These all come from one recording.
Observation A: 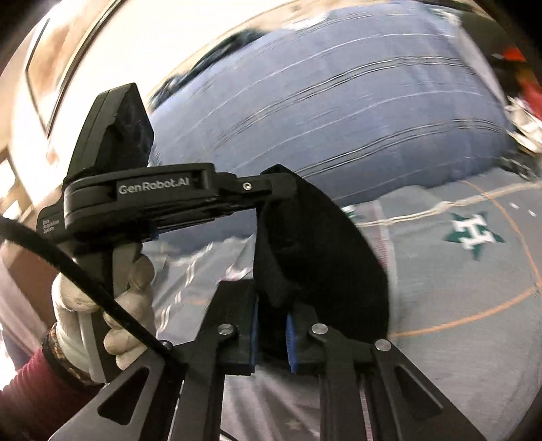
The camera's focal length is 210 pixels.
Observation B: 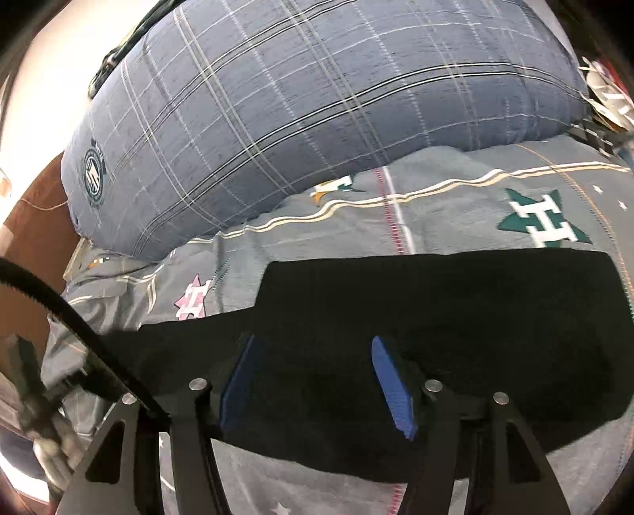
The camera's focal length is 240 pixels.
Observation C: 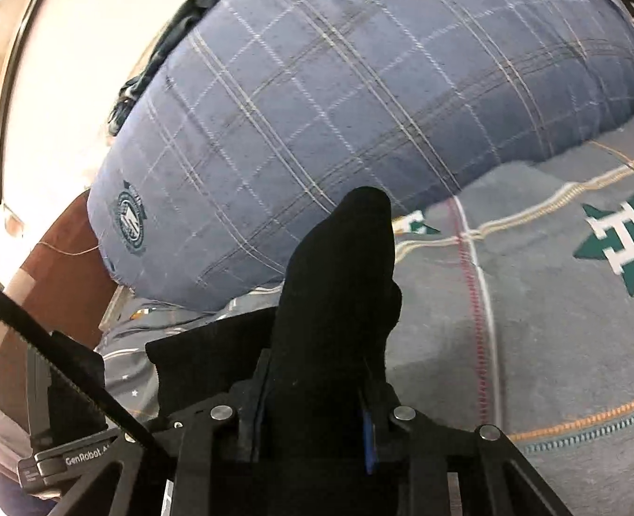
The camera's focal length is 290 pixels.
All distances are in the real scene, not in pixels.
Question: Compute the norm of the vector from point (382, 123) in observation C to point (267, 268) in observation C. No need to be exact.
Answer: 30 cm

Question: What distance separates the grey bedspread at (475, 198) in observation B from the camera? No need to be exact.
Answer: 20 cm

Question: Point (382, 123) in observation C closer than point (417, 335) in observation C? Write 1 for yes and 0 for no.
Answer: 0

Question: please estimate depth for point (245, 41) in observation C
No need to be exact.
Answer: 32 cm

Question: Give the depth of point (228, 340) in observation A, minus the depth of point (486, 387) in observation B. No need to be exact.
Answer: -4 cm

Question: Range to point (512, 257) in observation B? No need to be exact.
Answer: 14 cm

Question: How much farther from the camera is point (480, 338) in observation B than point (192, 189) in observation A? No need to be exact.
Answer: 3 cm

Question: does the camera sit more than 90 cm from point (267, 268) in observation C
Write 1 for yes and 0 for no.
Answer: 0

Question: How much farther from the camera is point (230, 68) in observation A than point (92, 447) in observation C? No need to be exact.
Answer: 29 cm

